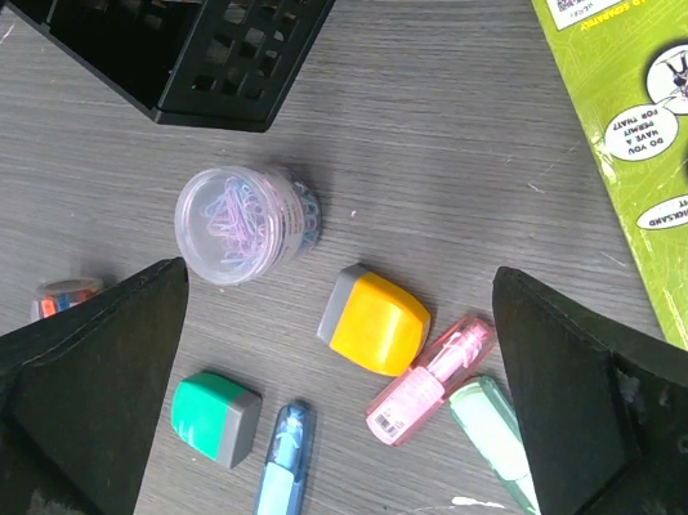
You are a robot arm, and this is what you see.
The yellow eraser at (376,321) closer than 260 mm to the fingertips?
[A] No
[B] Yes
B

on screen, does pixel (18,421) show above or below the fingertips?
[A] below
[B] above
A

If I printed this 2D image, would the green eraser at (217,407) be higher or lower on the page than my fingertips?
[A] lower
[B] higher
A

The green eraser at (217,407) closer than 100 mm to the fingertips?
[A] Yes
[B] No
B

